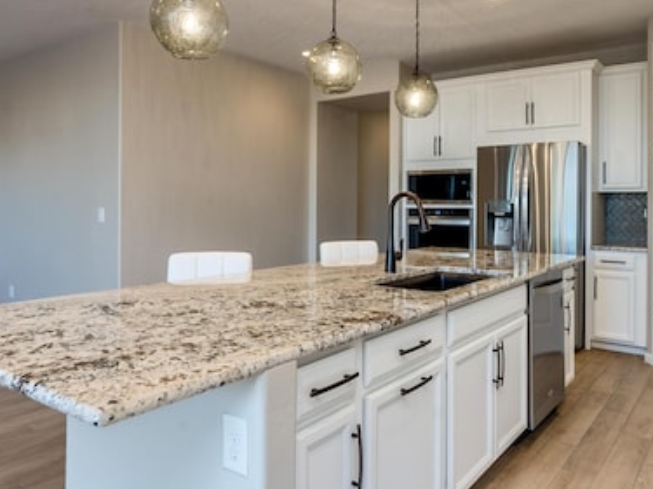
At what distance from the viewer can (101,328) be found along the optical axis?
147cm

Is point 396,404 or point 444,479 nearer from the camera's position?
point 396,404

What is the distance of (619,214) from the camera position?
4.59 m

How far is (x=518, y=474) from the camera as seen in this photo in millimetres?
2399

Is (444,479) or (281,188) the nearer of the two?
(444,479)

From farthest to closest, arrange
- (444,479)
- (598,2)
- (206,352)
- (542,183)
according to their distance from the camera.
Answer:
(542,183) > (598,2) > (444,479) > (206,352)

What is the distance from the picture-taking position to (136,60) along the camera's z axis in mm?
4404

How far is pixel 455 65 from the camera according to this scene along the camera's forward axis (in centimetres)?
539

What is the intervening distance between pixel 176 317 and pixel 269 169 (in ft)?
13.7

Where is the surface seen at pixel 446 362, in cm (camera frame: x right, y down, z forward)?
(43, 42, 191)

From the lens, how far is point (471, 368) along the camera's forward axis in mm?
2060

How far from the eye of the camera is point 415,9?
12.5 ft

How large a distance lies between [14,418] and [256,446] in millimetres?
2735

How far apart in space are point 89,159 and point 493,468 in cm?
388

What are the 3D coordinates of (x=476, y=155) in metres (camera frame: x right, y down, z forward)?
(1.40, -0.83, 4.81)

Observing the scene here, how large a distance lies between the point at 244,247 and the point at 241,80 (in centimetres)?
165

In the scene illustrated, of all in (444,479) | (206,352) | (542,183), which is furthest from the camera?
(542,183)

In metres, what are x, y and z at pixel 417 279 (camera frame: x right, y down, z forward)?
(0.43, 0.16, 2.50)

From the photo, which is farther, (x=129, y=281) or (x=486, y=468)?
(x=129, y=281)

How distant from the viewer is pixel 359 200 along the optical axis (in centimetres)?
707

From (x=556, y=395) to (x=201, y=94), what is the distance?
381 centimetres

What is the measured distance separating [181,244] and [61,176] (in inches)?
47.5

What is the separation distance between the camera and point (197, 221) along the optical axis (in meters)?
5.00
